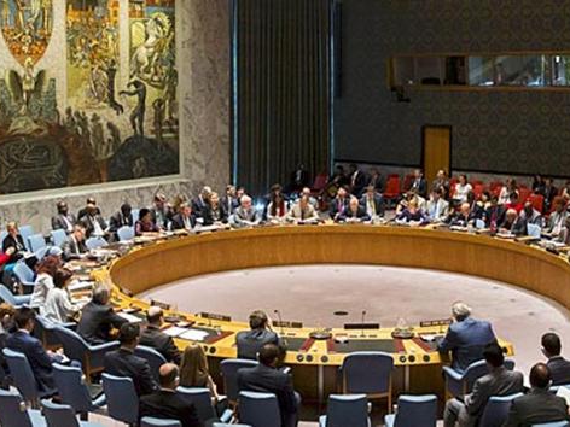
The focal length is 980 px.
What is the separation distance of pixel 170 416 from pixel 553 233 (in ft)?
33.0

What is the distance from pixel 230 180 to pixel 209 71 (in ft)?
9.77

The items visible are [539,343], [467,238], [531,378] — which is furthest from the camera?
[467,238]

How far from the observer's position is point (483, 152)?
24.2 m

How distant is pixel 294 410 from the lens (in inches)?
317

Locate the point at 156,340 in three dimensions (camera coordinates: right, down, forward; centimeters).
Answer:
(-118, 117, 901)

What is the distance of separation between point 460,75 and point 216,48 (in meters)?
6.42

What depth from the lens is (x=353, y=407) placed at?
24.9 ft

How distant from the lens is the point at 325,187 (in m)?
24.8

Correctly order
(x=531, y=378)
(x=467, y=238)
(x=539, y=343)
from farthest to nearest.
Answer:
(x=467, y=238) > (x=539, y=343) > (x=531, y=378)

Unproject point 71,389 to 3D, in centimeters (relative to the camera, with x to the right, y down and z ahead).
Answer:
(-183, 151, 844)

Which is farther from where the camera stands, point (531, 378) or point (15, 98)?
point (15, 98)

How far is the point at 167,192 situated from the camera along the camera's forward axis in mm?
21191

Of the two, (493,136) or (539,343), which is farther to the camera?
(493,136)

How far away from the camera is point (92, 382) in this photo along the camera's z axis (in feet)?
32.2

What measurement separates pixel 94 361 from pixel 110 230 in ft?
23.0

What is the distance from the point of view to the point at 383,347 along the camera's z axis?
937 cm

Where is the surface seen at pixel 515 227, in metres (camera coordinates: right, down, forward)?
(3.78, 0.23, 15.98)

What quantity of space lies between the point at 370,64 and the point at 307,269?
10.8m

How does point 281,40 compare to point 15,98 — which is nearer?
point 15,98

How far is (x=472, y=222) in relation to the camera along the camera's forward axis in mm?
17255

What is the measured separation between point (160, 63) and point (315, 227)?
229 inches

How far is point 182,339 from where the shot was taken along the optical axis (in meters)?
9.64
